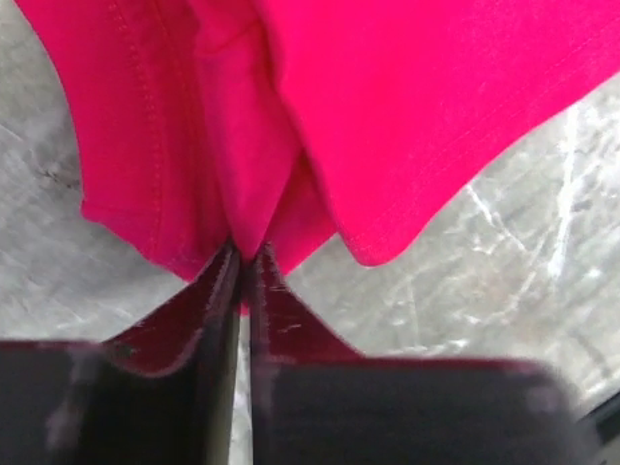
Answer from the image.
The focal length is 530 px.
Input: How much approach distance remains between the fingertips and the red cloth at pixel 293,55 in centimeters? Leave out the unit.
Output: 1.7
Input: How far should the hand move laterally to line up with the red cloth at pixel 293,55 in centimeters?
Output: 1.2 to the right
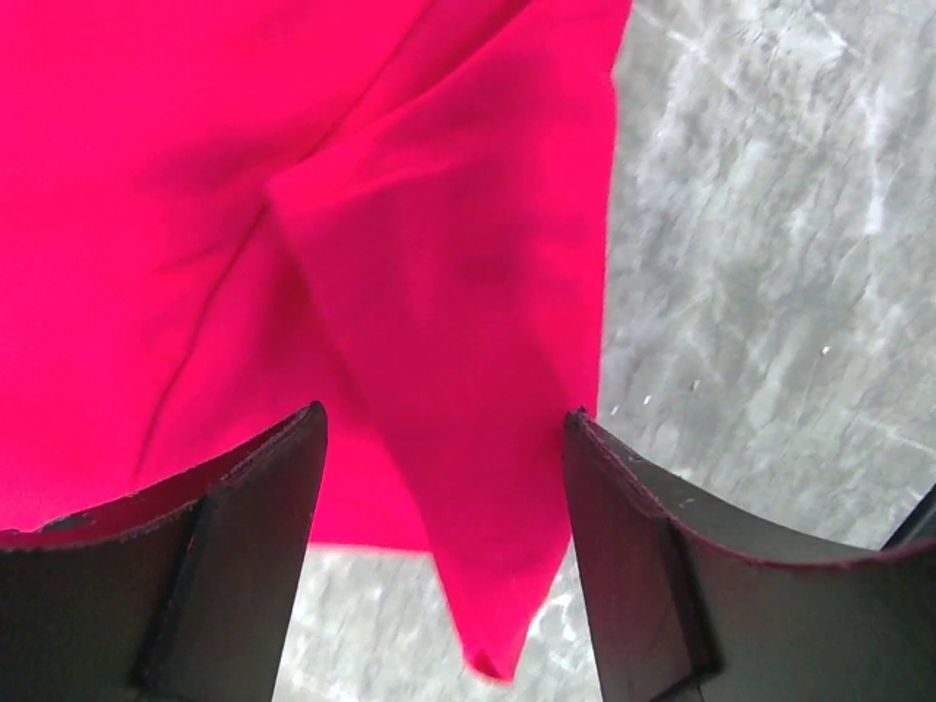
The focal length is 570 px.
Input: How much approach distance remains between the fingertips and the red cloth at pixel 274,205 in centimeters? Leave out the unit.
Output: 3.4
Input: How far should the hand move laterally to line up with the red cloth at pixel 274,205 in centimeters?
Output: 4.1 to the left
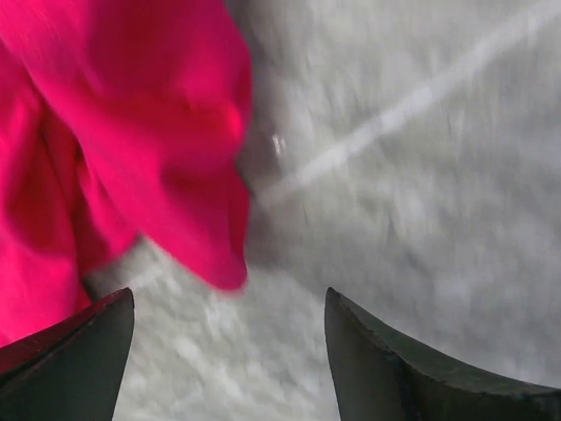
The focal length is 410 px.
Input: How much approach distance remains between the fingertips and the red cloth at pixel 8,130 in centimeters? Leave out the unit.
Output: 6.4
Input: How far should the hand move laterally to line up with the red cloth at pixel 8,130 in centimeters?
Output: 9.1 to the left
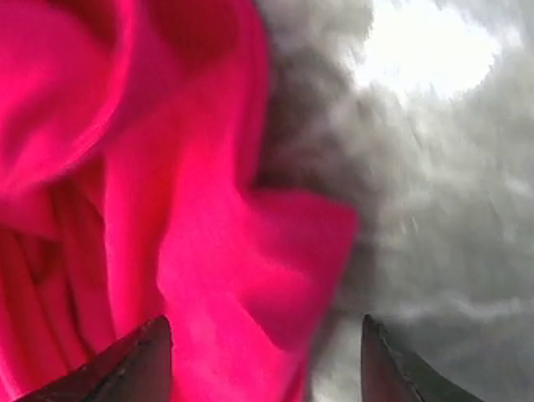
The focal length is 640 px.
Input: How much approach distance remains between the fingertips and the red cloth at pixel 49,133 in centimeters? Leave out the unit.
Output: 2.0
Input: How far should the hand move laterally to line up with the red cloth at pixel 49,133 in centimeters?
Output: 4.3 to the left
